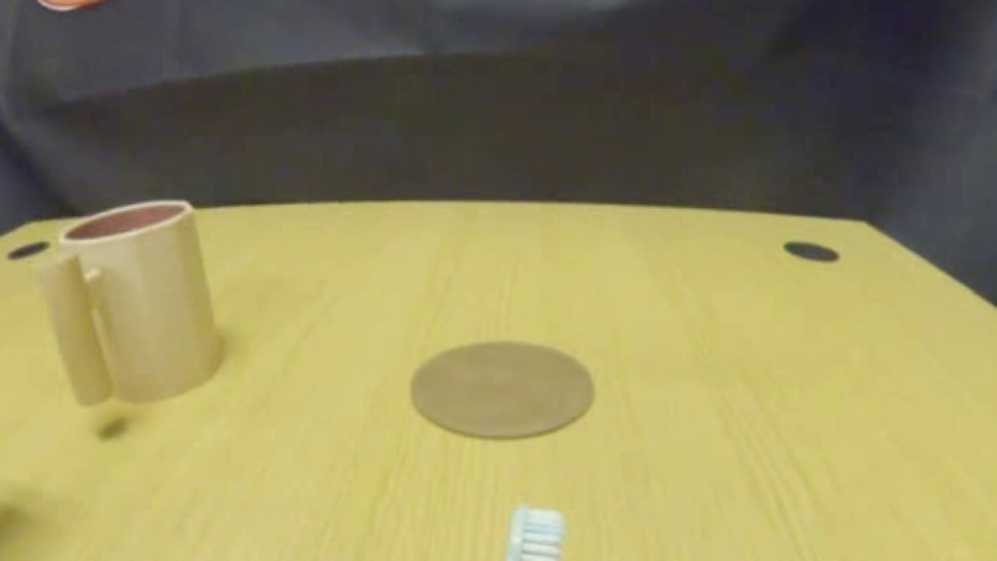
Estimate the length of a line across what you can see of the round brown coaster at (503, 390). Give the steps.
Actual size ≈ 10.0 cm
Edges: (411, 390), (594, 390)
Apparent size = 594 − 411 = 183 px
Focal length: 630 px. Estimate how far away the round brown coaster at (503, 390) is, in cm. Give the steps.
Depth = focal length × actual size ÷ apparent size = 630 × 10.0 ÷ 183 = 34.4 cm
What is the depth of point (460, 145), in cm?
66.8
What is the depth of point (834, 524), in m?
0.238
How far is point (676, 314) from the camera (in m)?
0.440
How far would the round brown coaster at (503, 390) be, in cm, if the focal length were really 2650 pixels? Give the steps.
Depth = focal length × actual size ÷ apparent size = 2650 × 10.0 ÷ 183 = 144.8 cm
